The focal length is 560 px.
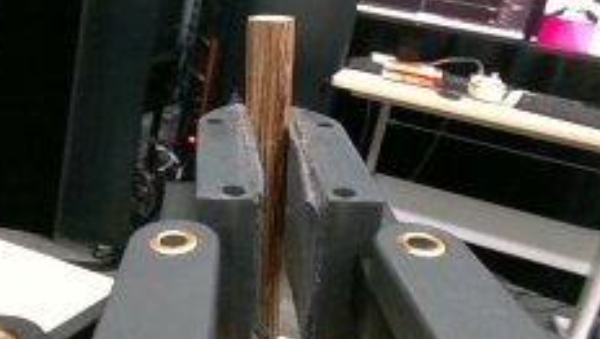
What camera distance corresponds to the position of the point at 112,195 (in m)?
1.654

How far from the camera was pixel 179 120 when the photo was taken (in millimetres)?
2042

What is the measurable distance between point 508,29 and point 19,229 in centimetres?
155.3

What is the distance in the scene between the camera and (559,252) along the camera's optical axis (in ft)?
6.150

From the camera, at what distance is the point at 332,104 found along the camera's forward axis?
64.70 inches

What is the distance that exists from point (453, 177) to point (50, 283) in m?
1.657

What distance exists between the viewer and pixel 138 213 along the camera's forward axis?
1787 millimetres

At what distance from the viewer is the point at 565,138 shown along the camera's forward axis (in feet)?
4.579

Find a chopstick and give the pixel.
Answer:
[267, 216]

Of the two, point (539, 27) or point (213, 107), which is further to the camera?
point (213, 107)

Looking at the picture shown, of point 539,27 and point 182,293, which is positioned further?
point 539,27

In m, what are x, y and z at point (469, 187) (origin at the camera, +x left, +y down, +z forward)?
(-0.567, 0.058, 2.032)

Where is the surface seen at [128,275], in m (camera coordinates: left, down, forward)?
(0.020, 0.012, 0.063)

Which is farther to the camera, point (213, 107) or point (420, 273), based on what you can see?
point (213, 107)

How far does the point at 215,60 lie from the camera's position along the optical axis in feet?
6.685

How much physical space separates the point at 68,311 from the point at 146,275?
0.551 m

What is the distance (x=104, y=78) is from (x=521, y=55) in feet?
4.319

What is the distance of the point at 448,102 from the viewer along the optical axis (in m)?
1.460
